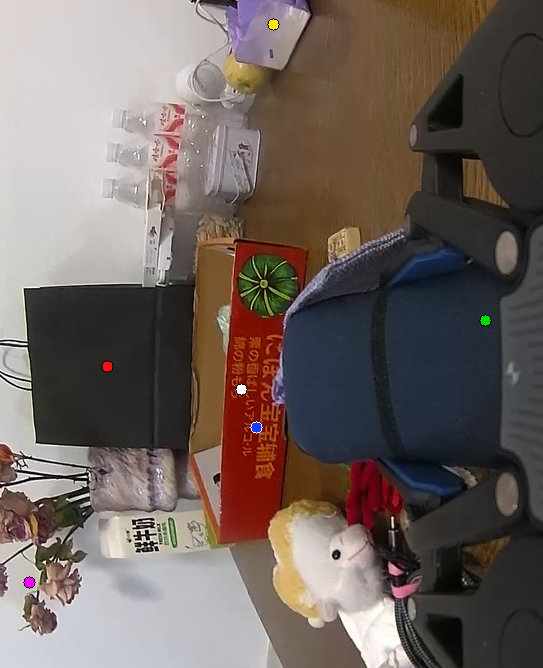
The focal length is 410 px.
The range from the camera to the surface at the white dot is 15.1in.
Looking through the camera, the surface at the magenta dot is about 26.8in away.
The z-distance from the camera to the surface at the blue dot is 15.6in.
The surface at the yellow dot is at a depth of 15.4in.
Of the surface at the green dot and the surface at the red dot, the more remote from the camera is the surface at the red dot.
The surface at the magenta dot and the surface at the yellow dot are 43.8in apart.
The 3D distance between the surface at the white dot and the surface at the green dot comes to 12.0in.
